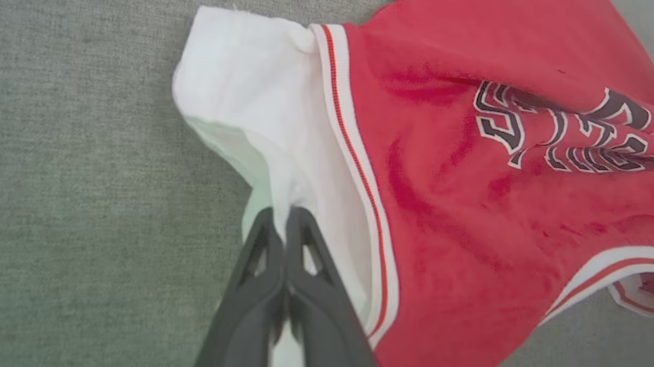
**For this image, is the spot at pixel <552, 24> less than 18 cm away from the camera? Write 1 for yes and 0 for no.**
0

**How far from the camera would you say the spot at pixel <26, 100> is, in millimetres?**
131 mm

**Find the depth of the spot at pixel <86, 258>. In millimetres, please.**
132 mm

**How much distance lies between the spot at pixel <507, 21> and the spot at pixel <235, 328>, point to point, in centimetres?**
26.6 cm

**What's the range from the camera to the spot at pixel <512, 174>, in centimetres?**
22.2 cm

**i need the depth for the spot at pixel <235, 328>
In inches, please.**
2.6 in

